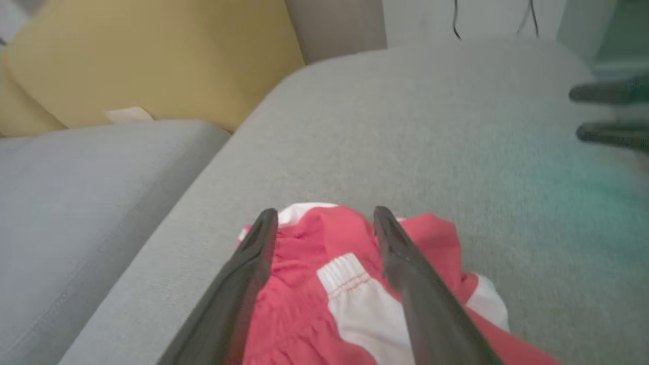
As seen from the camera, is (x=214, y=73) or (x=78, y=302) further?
(x=214, y=73)

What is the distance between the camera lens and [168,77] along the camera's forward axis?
55.1 centimetres

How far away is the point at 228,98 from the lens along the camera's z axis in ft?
1.811

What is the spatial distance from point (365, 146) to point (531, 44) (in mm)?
317

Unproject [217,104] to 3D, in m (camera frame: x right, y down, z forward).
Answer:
(-0.247, -0.205, 0.567)

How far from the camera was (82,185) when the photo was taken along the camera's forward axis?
501 mm

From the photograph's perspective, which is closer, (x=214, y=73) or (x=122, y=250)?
(x=122, y=250)

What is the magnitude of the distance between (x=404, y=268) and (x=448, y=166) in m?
0.191

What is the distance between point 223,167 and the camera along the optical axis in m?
0.357

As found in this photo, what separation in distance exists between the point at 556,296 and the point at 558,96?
0.790ft

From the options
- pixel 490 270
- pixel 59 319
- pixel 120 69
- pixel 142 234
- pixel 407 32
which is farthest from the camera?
pixel 407 32

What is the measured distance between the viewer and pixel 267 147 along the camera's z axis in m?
0.348

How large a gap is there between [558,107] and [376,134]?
0.194 meters

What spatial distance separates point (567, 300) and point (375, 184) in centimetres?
15.7

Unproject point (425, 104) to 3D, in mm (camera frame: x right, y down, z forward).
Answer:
(127, -114, 313)

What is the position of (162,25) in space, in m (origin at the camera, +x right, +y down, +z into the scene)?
(-0.311, -0.322, 0.457)

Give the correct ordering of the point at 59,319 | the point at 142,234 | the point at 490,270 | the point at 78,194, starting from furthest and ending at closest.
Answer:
the point at 78,194
the point at 142,234
the point at 59,319
the point at 490,270

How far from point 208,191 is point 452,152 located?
0.961 ft

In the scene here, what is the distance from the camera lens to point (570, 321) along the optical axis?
139 mm

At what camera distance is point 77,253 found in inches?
14.84

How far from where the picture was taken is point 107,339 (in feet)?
0.697

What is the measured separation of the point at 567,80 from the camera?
11.03 inches

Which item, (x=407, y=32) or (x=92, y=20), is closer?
(x=92, y=20)
